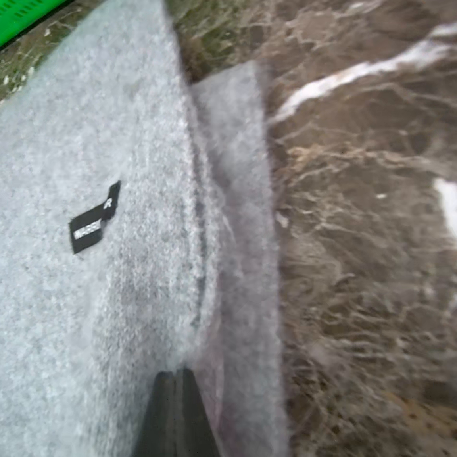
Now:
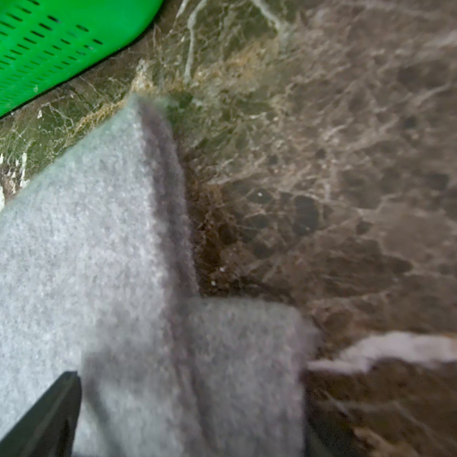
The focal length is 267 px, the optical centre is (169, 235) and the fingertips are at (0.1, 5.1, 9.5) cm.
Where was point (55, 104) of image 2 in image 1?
[62, 20]
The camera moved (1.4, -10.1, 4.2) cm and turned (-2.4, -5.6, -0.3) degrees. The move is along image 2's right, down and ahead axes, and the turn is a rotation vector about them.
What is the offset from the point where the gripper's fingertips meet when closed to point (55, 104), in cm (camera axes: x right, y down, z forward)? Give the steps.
Same point in image 1: (62, 20)
Lens distortion: small, but non-square pixels can throw off triangulation
Depth by eye ≈ 20.1 cm
Right of the camera ≈ -8.6 cm
Down from the camera ≈ -9.2 cm
Offset = (right, down, depth) - fingertips = (-8.6, -9.2, 20.1) - (0.1, 5.1, 9.5) = (-8.7, -14.3, 10.6) cm
Is that point where the fingertips would close? no
